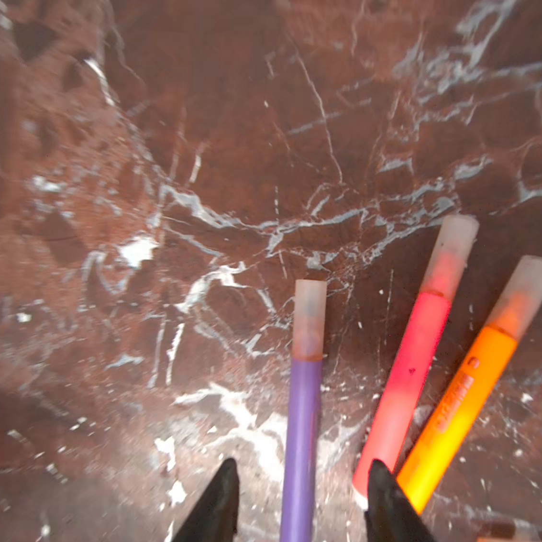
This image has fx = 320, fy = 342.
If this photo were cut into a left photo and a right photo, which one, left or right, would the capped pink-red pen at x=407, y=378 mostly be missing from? left
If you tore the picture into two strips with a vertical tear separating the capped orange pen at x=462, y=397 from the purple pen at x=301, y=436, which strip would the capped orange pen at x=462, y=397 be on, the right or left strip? right
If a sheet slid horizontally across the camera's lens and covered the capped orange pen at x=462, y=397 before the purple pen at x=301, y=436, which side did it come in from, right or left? right
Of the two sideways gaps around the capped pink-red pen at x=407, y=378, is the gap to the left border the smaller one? no
